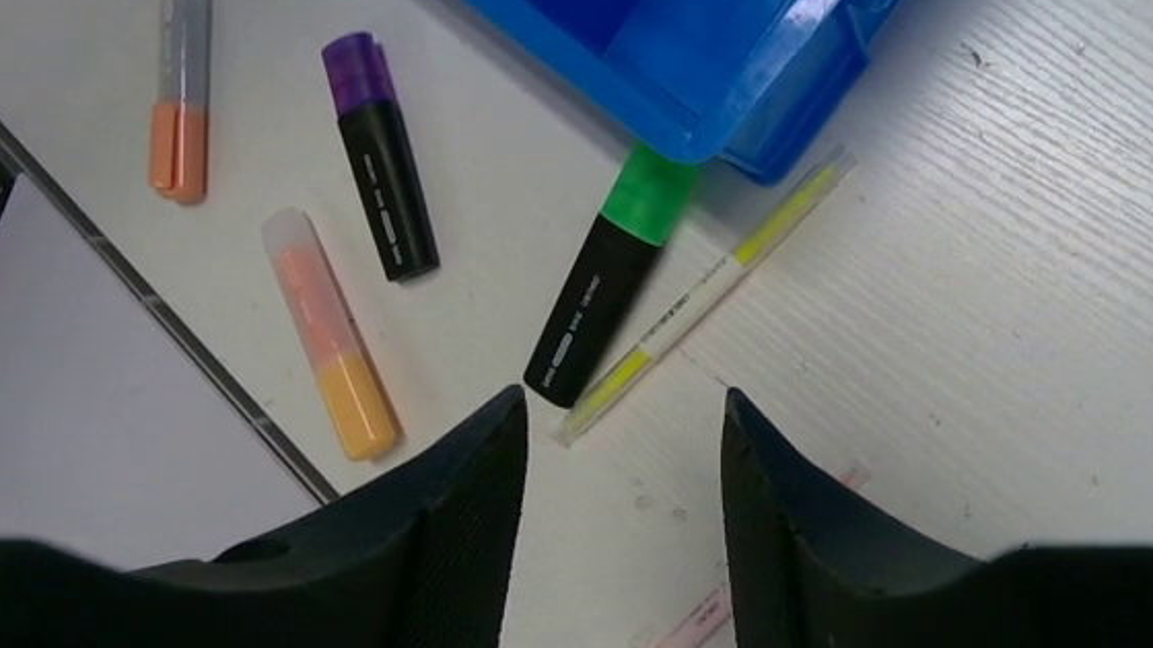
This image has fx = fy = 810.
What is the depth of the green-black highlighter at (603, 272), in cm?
30.5
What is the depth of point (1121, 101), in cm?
24.3
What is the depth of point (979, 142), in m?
0.258
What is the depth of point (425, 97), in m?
0.340
